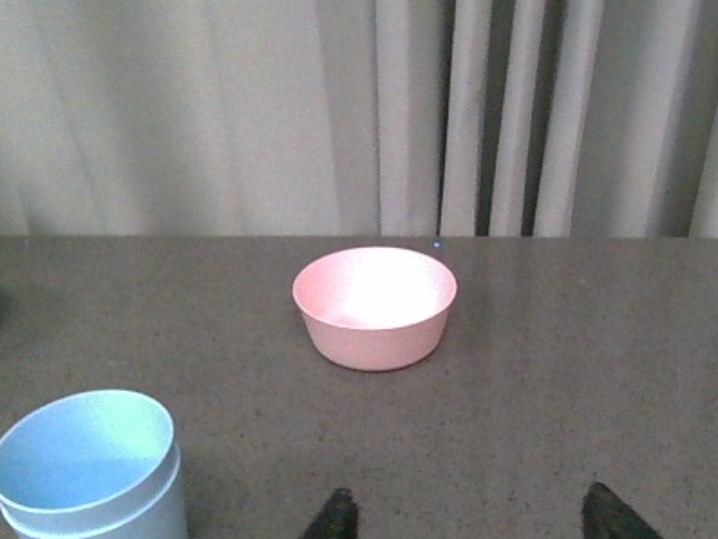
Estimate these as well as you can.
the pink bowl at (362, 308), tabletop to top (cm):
4.6
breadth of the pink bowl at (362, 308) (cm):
11.1
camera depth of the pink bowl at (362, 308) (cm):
59.1
